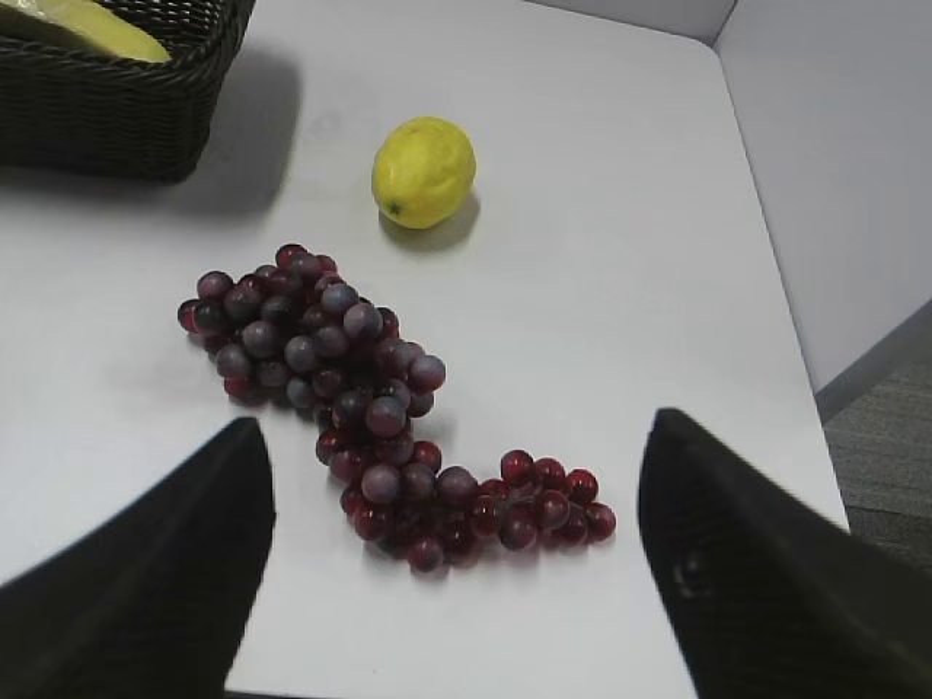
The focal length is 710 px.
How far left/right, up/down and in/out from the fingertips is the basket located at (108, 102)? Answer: 172 mm to the left, 24 mm up, 280 mm forward
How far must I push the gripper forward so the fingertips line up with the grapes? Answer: 170 mm
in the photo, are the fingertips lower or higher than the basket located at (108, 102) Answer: lower
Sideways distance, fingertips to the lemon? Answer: 15 mm to the left
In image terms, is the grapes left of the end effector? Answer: yes
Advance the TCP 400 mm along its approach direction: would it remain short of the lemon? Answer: no
